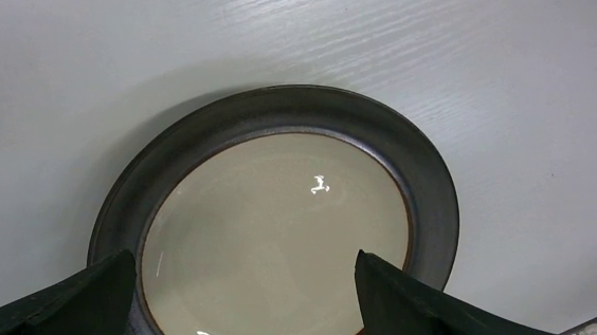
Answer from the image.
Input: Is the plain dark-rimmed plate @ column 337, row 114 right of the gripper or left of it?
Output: right
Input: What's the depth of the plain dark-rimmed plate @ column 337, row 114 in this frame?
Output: 8.3 inches
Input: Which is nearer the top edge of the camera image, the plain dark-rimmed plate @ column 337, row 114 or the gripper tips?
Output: the plain dark-rimmed plate @ column 337, row 114
